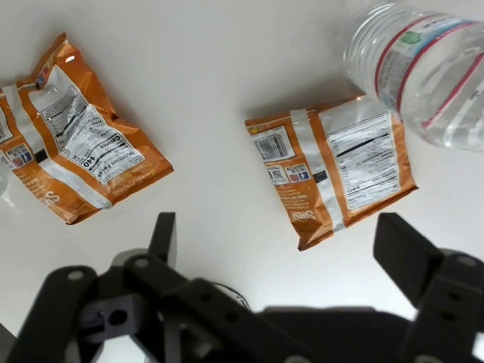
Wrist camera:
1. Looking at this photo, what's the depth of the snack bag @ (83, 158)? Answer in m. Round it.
0.34
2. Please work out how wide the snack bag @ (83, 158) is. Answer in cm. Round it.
14
